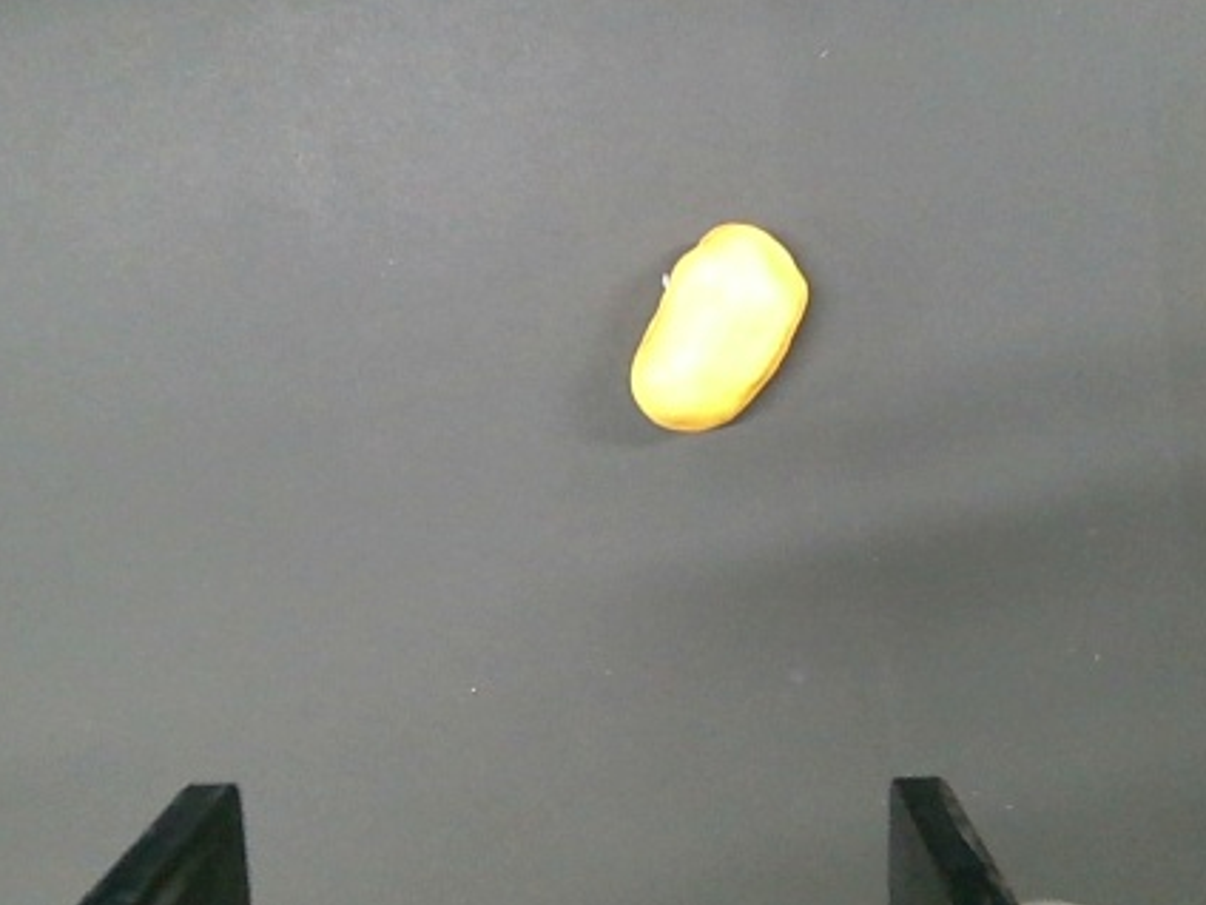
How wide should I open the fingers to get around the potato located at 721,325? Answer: 60 millimeters
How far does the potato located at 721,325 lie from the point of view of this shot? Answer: 464 millimeters
